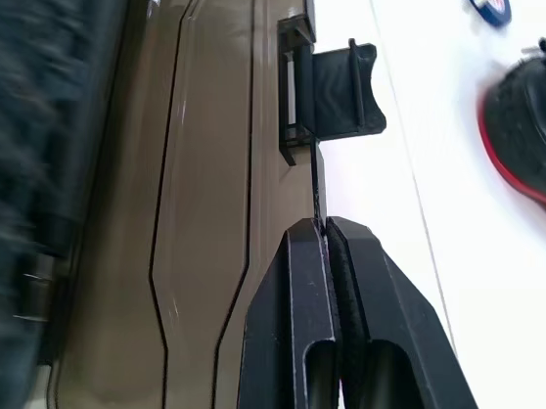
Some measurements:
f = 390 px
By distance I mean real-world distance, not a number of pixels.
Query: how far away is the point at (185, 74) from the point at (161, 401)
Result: 0.116 m.
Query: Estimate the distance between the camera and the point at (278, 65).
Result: 0.133 m.
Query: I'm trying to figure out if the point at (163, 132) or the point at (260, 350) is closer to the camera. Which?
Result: The point at (260, 350).
